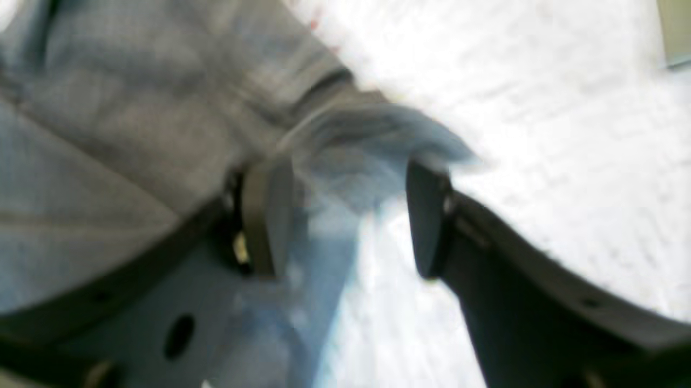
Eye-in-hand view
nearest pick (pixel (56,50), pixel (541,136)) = pixel (56,50)
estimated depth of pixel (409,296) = 233 millimetres
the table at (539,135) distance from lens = 239 millimetres
